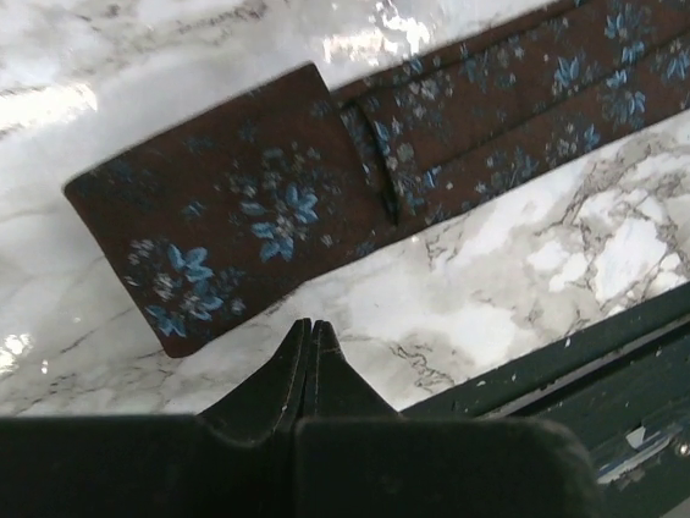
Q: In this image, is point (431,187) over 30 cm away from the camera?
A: No
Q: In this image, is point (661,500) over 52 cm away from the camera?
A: No
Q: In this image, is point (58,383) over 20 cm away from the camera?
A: No
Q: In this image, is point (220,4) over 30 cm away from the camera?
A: No
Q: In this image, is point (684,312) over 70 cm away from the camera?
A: No
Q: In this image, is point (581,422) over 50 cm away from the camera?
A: No
